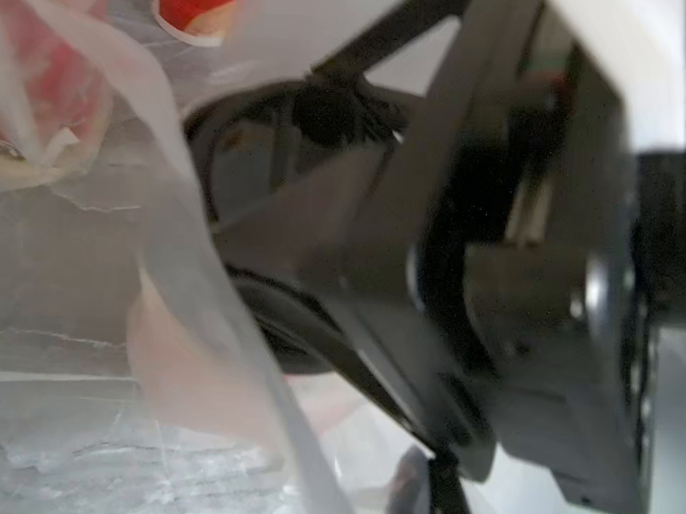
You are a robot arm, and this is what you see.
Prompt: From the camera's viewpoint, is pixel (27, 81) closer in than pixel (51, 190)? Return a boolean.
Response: true

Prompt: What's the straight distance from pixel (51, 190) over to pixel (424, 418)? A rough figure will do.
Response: Around 29 centimeters.

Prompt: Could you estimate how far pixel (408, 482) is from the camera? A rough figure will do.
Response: The camera is 9 centimeters from pixel (408, 482).

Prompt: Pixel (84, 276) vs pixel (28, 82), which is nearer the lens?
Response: Pixel (28, 82) is nearer the lens.

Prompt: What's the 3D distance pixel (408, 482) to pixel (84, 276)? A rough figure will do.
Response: My estimate is 26 centimeters.

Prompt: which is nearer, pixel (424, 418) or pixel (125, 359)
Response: Pretty sure it's pixel (424, 418).

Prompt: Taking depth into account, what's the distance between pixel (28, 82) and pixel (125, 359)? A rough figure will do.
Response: They're about 14 centimeters apart.

